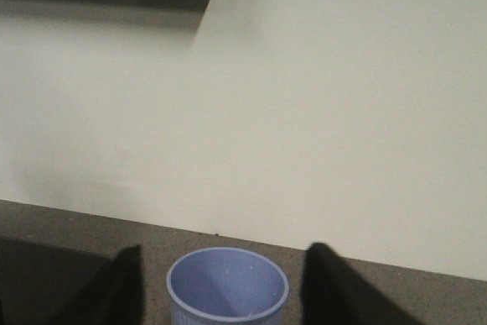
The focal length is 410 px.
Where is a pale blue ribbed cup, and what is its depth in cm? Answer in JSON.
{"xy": [228, 292], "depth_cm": 31.3}
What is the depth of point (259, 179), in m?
0.533
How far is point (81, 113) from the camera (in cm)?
56.2
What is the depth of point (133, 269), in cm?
9.6
